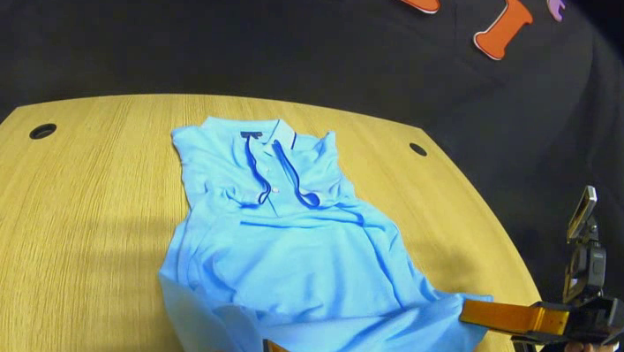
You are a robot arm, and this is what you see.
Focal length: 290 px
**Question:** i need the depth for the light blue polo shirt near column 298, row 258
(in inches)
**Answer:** I'd say 12.2 inches.

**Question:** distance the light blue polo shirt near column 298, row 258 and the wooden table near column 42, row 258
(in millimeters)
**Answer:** About 305 millimeters.

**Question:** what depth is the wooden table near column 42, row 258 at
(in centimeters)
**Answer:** Estimated at 19.2 centimeters.

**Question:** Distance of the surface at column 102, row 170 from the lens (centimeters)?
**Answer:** Approximately 33.1 centimeters.

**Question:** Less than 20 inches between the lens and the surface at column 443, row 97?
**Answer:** Nope

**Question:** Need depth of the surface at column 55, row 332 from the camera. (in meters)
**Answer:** It's roughly 0.139 meters from the lens.

